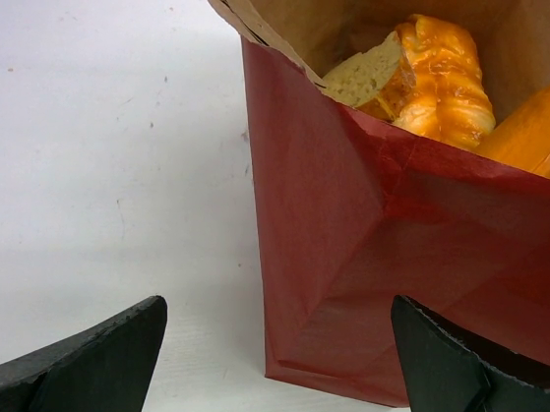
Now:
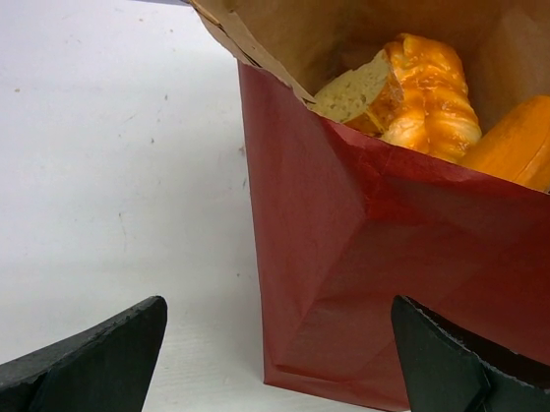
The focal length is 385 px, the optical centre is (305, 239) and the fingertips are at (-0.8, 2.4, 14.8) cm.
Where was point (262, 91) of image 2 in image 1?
[268, 72]
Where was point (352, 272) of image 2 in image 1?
[364, 272]
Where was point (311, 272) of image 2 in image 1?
[319, 269]
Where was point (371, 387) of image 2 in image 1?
[376, 384]
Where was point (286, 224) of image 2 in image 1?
[292, 218]
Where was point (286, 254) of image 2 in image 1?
[292, 248]
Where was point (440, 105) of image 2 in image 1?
[453, 91]
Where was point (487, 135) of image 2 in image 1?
[503, 123]
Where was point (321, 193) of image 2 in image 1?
[332, 186]
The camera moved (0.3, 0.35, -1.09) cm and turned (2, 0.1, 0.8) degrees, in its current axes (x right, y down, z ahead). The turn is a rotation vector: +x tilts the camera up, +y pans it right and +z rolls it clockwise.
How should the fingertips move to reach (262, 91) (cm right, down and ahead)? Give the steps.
Match in image 1: (268, 72)
Lens distortion: small
With the camera's turn undone = (268, 72) rotated by (-2, -0.1, -0.8) degrees = (266, 88)
Disparity in x = 266 − 262 = 4 px, too small to triangulate
Depth by eye ≈ 16.9 cm
Right of the camera = (x − centre x) × depth / focal length = (262 − 305) × 16.9 / 385 = -1.9 cm
Down from the camera = (y − centre y) × depth / focal length = (91 − 239) × 16.9 / 385 = -6.5 cm
From the fingertips = (right, down, depth) − fingertips = (-1.9, -6.5, 16.9) − (-0.8, 2.4, 14.8) = (-1.1, -8.9, 2.1) cm
Between the fingers? no
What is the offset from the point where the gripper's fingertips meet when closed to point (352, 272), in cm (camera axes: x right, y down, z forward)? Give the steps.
Match in image 1: (364, 272)
Lens distortion: small
With the camera's turn undone = (364, 272) rotated by (-2, -0.1, -0.8) degrees = (364, 285)
Disparity in y = 285 − 272 = 13 px
Pixels from centre = 285 − 239 = 46 px
Depth = (focal length × move down − pixels from centre × move ahead) / disparity = (385 × 0.35 − 46 × (-1.09)) / 13 = (134.75 − (-50.14)) / 13 = 184.89 / 13 = 14.2 cm
Right of the camera = (x − centre x) × depth / focal length = (352 − 305) × 14.2 / 385 = 1.7 cm
Down from the camera = (y − centre y) × depth / focal length = (272 − 239) × 14.2 / 385 = 1.2 cm
From the fingertips = (right, down, depth) − fingertips = (1.7, 1.2, 14.2) − (-0.8, 2.4, 14.8) = (2.5, -1.2, -0.6) cm
Between the fingers? maybe
